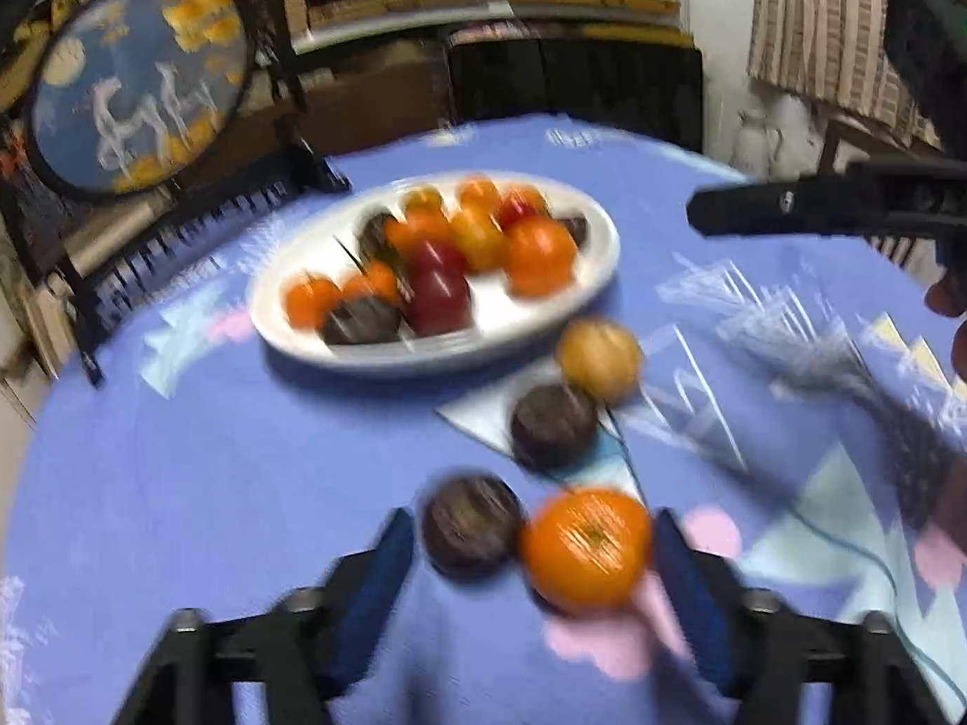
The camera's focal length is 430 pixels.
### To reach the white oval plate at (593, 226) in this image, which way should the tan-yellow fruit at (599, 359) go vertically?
Up

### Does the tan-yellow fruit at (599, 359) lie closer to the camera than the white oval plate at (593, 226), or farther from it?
Closer

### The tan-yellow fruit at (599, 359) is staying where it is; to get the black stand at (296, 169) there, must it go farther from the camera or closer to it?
Closer

